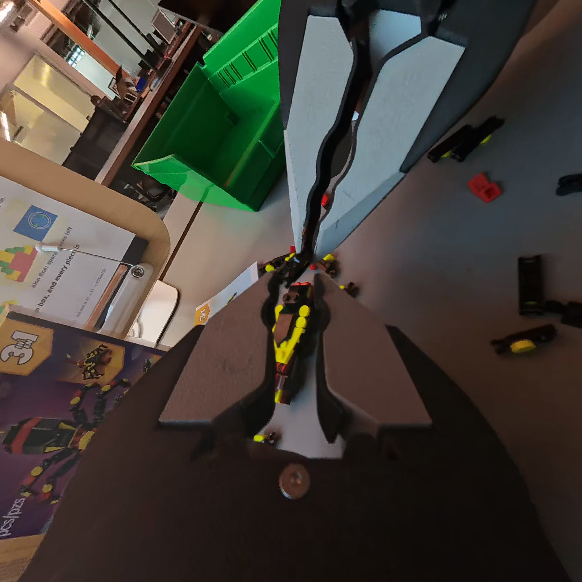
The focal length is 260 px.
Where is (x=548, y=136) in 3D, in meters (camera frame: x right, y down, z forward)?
(0.139, -0.083, 0.140)

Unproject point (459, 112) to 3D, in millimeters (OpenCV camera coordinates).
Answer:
(61, -64, 95)

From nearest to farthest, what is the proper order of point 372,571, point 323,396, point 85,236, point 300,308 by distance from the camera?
point 372,571 < point 323,396 < point 300,308 < point 85,236

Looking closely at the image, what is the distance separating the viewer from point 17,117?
500.1cm

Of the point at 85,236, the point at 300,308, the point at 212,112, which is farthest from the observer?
the point at 212,112

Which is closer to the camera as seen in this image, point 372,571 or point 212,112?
point 372,571

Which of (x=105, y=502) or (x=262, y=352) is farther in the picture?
(x=262, y=352)

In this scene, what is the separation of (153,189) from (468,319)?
2.37m

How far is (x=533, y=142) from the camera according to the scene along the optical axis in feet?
0.47

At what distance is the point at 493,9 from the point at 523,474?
16.1 centimetres

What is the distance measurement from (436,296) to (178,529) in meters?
0.14

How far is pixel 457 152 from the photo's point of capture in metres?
0.17

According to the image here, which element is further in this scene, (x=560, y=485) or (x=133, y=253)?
(x=133, y=253)

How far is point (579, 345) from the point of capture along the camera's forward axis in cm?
9.9

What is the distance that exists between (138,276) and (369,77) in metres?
0.26

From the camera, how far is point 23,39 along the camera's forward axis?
4.88 meters

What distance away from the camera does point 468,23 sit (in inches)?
3.46

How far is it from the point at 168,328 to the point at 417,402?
0.34 metres

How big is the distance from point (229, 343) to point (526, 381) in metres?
0.12

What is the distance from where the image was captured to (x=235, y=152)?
1.492ft

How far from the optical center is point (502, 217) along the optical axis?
0.14 metres

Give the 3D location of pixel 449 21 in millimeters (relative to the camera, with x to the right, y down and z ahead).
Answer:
(54, -91, 90)

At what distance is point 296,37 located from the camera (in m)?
0.11
